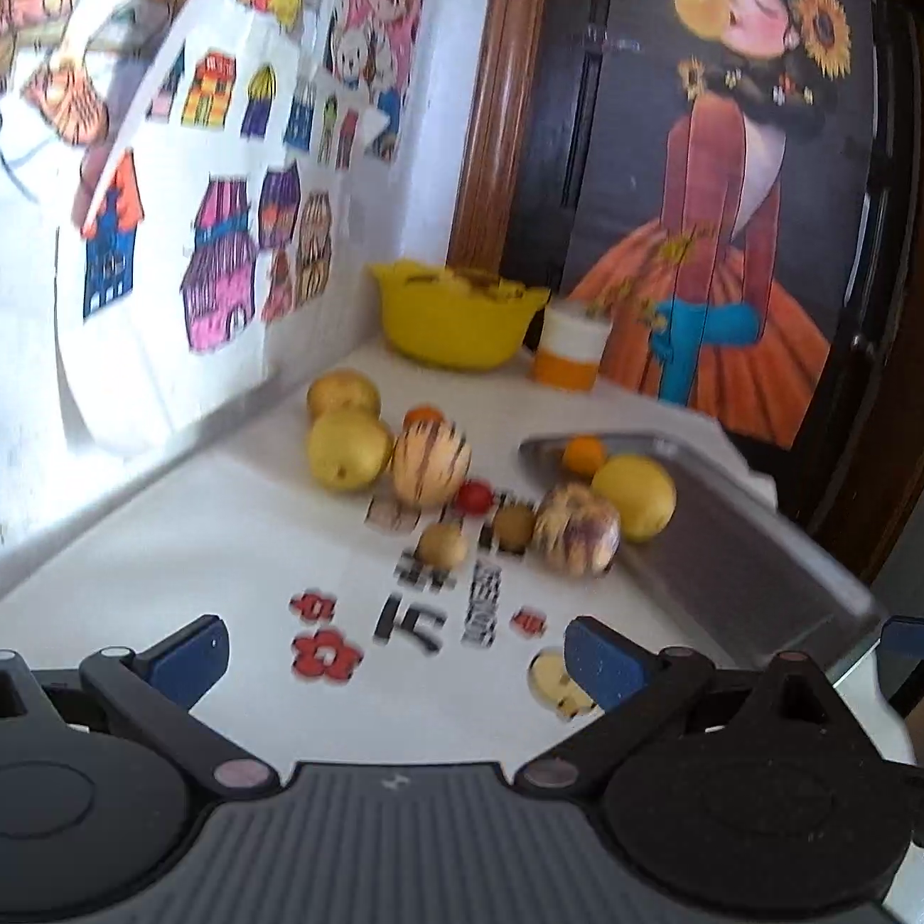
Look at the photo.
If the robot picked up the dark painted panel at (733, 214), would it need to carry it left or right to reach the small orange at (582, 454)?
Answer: left
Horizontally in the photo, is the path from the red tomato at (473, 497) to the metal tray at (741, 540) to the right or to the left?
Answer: right
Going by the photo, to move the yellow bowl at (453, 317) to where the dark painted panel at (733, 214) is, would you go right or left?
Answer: right
